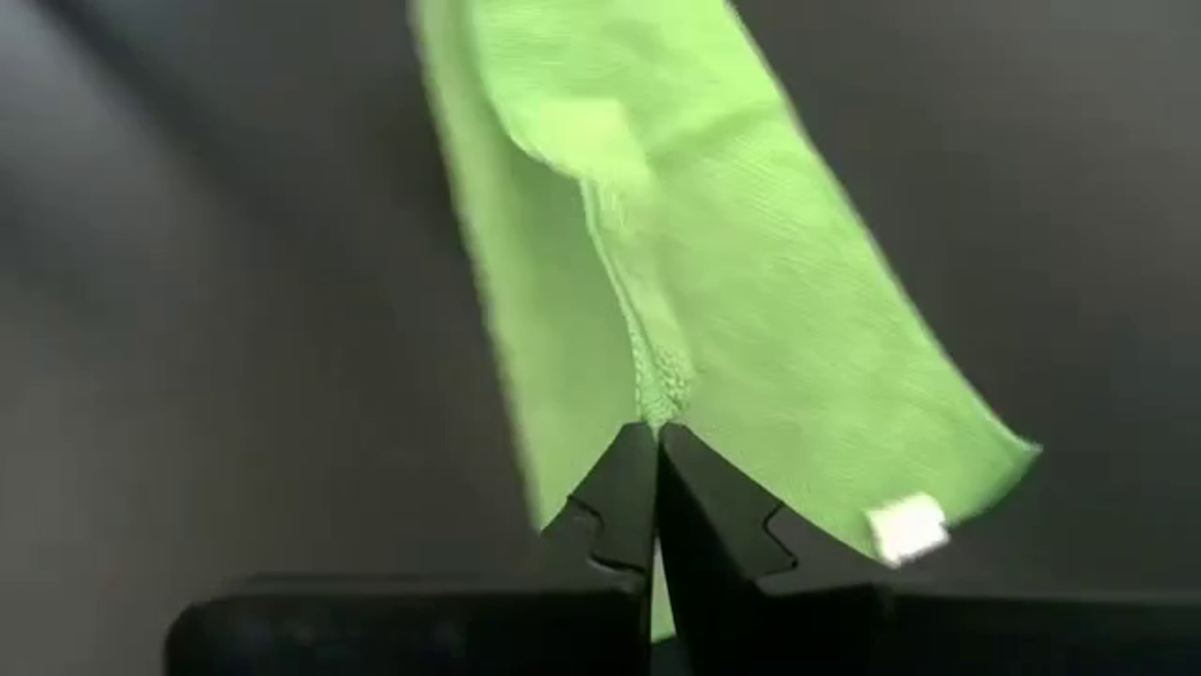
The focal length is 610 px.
sensor-to-small white tag at <909, 530> distance (metres): 0.21
the small white tag at <909, 530> maximum length (metres): 0.03
